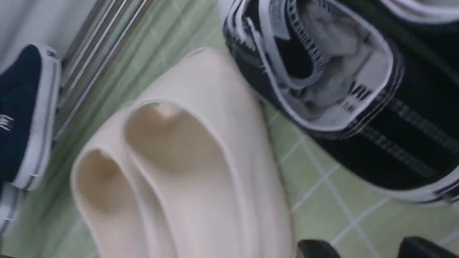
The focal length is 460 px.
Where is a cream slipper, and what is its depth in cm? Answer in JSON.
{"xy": [195, 134], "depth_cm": 41.3}
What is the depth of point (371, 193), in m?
0.268
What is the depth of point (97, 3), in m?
0.750
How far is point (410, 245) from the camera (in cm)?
11.4
